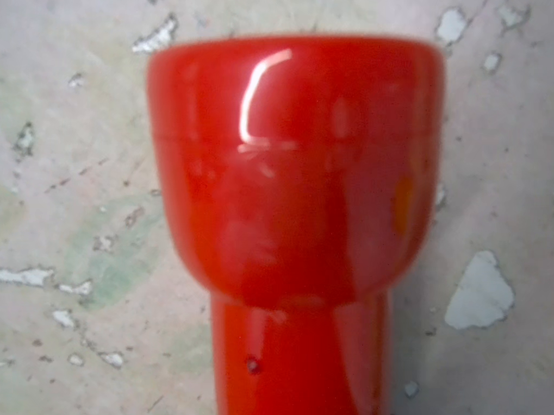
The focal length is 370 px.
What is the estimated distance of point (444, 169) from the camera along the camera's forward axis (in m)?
0.089

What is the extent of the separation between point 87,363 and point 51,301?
19 mm

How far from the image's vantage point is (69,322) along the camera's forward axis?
9.7cm

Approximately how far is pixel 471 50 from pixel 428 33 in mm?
11

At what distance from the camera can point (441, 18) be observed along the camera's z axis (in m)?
0.081

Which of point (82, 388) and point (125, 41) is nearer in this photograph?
point (125, 41)

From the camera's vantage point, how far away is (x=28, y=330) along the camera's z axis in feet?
0.321

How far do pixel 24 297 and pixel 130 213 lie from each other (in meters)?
0.035

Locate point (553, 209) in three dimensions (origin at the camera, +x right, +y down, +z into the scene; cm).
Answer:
(7.2, 0.1, 9.2)

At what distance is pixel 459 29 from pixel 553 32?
0.022 meters

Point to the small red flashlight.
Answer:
(294,177)

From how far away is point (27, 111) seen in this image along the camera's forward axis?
85mm

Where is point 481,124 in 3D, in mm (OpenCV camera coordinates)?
(49, -18, 86)

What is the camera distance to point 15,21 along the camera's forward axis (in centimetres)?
8.1

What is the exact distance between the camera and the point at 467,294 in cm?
9.7

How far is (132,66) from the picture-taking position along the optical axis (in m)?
0.083
